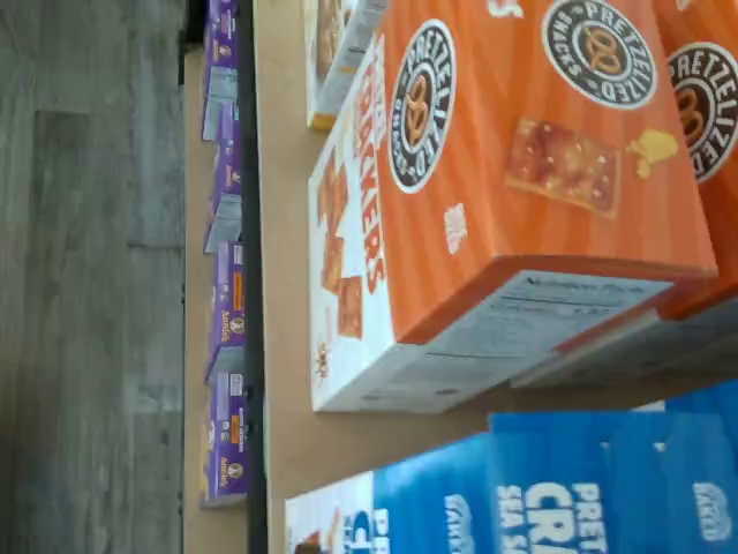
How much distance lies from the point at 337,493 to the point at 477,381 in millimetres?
83

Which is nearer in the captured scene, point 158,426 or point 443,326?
point 443,326

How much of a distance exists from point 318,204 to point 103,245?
829 millimetres

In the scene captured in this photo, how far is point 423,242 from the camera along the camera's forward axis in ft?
0.733

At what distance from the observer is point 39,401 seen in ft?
3.246

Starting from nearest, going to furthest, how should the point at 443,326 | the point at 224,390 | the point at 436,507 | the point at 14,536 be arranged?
the point at 436,507 < the point at 443,326 < the point at 224,390 < the point at 14,536

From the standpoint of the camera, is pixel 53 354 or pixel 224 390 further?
pixel 53 354

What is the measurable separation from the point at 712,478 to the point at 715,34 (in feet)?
0.568

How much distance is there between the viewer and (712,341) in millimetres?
333

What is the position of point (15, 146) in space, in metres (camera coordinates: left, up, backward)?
(0.579, 0.229, -1.117)

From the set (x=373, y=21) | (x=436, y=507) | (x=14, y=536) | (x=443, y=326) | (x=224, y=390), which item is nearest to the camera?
(x=436, y=507)

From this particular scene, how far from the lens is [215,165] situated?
37.64 inches

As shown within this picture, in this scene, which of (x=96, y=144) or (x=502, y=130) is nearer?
(x=502, y=130)

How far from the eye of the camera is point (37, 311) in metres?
1.033

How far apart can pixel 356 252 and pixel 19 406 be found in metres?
0.863

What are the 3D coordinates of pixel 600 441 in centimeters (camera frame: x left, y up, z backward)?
(-5.1, -3.5, -16.2)

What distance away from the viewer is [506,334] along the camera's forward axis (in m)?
0.241

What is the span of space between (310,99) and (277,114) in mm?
23

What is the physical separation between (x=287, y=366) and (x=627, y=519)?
235 mm

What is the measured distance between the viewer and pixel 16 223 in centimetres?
107.1

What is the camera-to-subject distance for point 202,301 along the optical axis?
104.1cm

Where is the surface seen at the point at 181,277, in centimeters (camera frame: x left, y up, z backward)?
(31.7, 1.9, -111.8)

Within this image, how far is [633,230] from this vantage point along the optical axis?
0.624 ft
